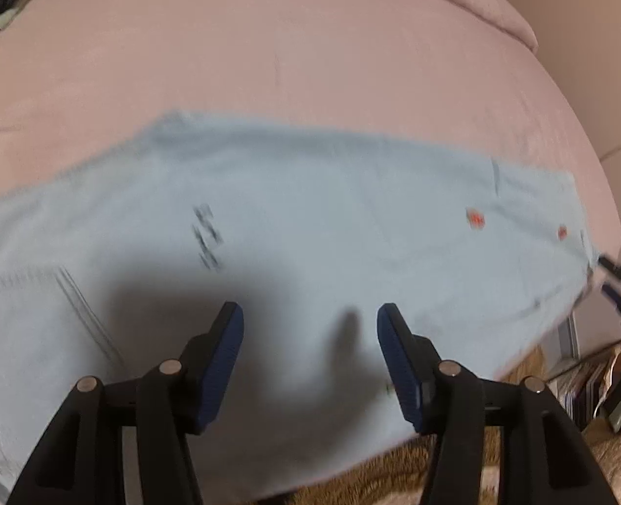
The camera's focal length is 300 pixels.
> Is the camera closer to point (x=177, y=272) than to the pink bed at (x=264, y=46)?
yes
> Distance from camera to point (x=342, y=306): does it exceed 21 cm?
no
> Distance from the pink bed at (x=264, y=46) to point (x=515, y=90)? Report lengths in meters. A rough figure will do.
0.42 m
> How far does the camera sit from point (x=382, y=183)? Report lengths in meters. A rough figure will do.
0.19 m
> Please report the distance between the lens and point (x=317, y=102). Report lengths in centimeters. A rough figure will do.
20 cm
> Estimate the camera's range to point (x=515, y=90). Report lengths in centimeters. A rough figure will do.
36 cm
